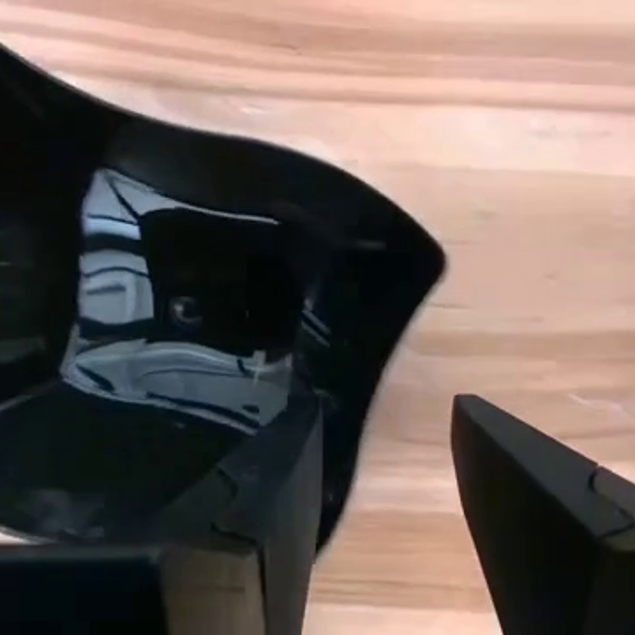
The forward offset of the wavy-edged plate at (101, 302) from the gripper's fingertips along the tool axis is 2.6 centimetres.
The horizontal and vertical correction to target the wavy-edged plate at (101, 302) is 6.5 centimetres left and 1.4 centimetres up.
